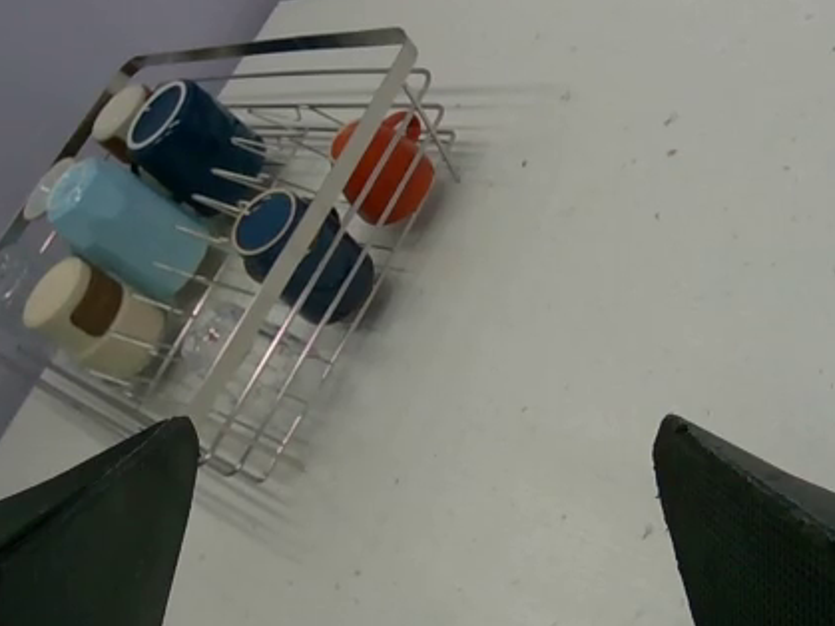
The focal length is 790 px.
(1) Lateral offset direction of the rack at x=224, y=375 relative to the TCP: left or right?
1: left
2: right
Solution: 1: left
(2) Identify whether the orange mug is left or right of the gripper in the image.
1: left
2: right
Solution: 1: left
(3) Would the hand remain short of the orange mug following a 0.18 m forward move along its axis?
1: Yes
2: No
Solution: 1: Yes
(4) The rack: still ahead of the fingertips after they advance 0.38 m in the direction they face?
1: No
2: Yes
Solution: 1: No
